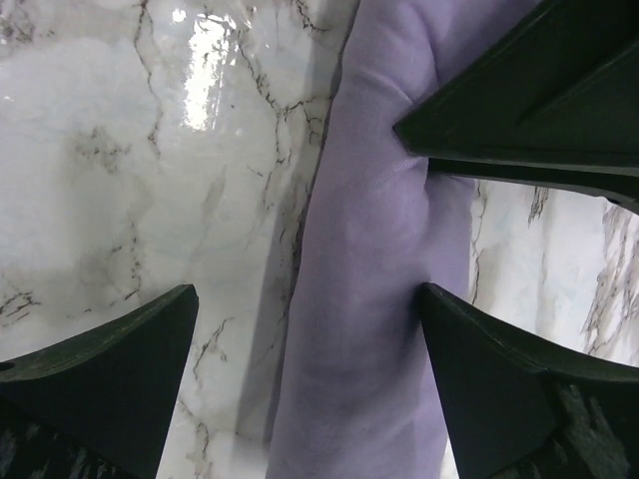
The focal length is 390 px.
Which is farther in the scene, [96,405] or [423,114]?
[423,114]

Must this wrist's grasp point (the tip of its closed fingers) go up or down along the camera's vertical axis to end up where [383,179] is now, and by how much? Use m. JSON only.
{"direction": "up", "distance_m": 0.041}

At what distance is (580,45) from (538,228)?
0.539 ft

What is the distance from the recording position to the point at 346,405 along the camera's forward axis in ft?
0.466

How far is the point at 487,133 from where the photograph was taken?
0.118 m

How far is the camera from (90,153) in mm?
134

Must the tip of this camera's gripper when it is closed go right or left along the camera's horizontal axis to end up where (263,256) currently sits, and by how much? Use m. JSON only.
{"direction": "left", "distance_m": 0.020}

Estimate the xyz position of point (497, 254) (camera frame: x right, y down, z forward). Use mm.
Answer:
(106, 8, 237)

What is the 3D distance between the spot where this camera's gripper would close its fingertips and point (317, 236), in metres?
0.023

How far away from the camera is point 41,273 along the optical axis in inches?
5.30

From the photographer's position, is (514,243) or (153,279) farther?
(514,243)

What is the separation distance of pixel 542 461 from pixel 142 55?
16.0 centimetres

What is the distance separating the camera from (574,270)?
0.909ft

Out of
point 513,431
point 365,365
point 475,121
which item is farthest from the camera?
point 365,365

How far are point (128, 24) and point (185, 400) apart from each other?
14.7cm

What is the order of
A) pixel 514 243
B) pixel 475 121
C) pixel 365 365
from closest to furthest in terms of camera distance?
pixel 475 121
pixel 365 365
pixel 514 243

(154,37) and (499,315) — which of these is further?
(499,315)

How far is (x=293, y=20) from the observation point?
0.155 metres

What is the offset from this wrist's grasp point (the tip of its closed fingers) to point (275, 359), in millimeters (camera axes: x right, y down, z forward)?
(-16, 36, 34)

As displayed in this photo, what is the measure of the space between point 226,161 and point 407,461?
5.52 inches

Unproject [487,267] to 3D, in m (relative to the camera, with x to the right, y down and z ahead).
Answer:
(0.100, 0.016, 0.235)

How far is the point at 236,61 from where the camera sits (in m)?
0.149

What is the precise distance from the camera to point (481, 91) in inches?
4.63

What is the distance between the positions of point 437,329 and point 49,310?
0.444 feet

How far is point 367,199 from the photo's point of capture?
135 mm

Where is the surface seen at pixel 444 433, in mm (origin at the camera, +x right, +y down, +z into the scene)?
(52, 81, 164)

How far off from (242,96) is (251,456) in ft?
0.541
